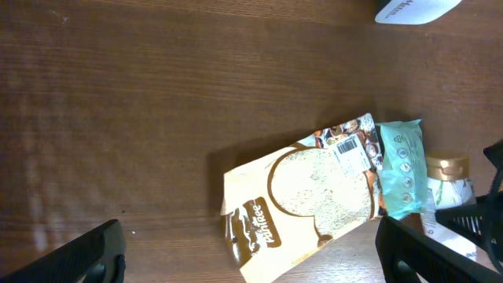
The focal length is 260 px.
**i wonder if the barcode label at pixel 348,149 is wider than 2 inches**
no

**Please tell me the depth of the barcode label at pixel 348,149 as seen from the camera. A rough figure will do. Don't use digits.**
thirteen inches

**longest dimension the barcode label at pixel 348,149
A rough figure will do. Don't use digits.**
two inches

